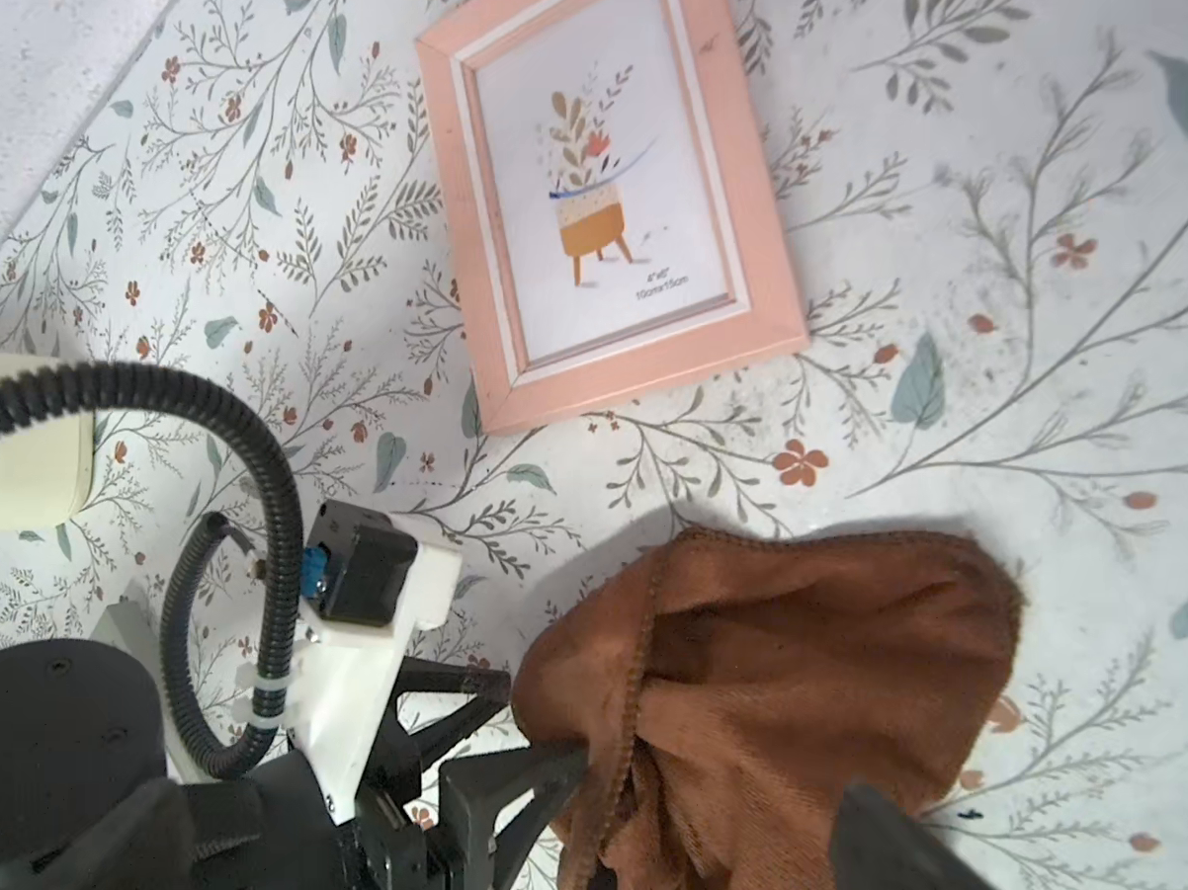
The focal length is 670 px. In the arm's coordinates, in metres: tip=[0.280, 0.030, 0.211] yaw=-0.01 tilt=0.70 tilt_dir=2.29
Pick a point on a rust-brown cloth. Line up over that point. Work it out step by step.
Rust-brown cloth: pixel (752, 675)
Spot straight below the gripper: (754, 603)
Gap right in the image ≈ 0.002 m
Gap up in the image ≈ -0.022 m
Image right, in the arm's axes = (cos(yaw), sin(yaw)) = (cos(-0.01), sin(-0.01)) = (1.000, -0.010)
Image up, in the arm's axes = (-sin(yaw), cos(yaw)) = (0.010, 1.000)
Move = gap right × image right + gap up × image up = 0.002 × (1.000, -0.010) + (-0.022) × (0.010, 1.000) = (0.002, -0.022) m
Goal = tip + move = (0.280, 0.030) + (0.002, -0.022) = (0.282, 0.008) m
Distance to move = √(0.002² + (-0.022)²) = 0.022 m
Already lined up (within 0.02 m)? 0.022 ≥ 0.02, so no
